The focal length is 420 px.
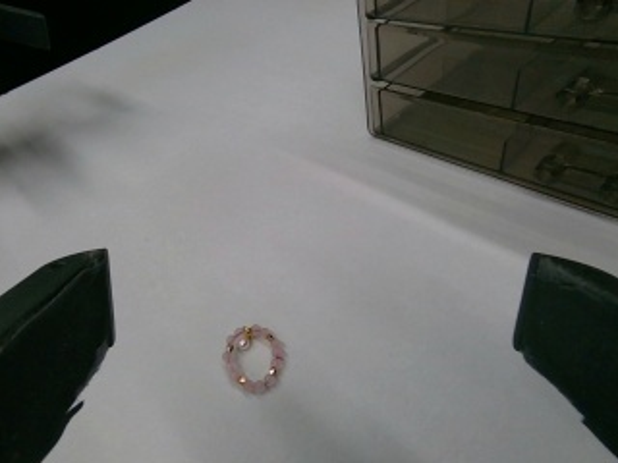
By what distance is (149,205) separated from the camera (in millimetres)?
262

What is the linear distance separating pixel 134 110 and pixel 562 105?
1.085ft

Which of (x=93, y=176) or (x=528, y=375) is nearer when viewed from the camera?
(x=528, y=375)

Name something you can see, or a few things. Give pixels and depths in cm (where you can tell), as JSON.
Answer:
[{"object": "small pink beaded ring", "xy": [253, 357]}, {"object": "drawer box", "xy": [537, 107], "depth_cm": 18.5}]

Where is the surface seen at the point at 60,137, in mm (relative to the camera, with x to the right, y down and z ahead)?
(-228, -86, 364)

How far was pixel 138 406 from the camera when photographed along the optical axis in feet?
0.547

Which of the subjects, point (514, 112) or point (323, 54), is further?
point (323, 54)

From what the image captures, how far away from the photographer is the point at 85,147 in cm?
33.9

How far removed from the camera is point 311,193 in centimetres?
24.0

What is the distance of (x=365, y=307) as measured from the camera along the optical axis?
0.594ft

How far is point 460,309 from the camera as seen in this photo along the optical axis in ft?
0.565

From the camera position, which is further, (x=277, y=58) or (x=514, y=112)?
(x=277, y=58)

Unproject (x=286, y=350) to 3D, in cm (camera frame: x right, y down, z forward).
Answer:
(-1.0, 4.9, 17.3)

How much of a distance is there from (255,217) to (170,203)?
0.064 m

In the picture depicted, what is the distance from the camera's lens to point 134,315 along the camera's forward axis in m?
0.201

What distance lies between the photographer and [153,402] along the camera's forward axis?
0.167m

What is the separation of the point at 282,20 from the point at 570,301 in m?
0.451

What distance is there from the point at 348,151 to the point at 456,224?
86 mm
